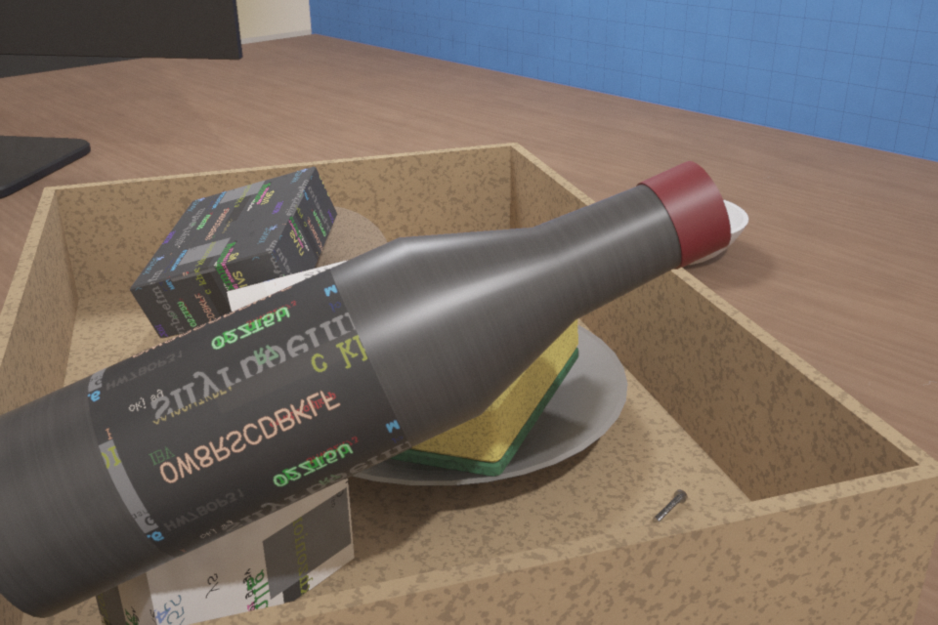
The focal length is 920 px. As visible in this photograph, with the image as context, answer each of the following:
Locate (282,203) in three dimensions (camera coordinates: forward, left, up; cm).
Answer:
(43.4, 8.8, 5.1)

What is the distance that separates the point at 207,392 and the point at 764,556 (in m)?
0.169

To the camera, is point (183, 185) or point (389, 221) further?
point (389, 221)

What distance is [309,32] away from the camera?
17.415ft

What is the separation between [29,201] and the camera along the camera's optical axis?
76.1 cm

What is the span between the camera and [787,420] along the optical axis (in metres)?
0.356

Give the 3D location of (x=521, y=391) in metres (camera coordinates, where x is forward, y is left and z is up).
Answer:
(0.379, -0.021, -0.032)

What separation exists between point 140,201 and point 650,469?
0.351 m

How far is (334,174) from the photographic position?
0.595m

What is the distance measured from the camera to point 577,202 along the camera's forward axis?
525mm

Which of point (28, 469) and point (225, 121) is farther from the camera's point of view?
point (225, 121)

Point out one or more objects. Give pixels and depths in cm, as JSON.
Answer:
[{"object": "box", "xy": [234, 248], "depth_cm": 40.9}, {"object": "bolt", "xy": [677, 499], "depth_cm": 38.5}]

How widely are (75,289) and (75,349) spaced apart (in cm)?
6.7

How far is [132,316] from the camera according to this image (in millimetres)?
556

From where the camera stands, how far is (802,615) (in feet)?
0.963

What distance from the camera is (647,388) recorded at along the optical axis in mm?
471

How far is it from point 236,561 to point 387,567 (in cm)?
6.7

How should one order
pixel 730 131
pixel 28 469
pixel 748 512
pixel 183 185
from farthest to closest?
1. pixel 730 131
2. pixel 183 185
3. pixel 748 512
4. pixel 28 469
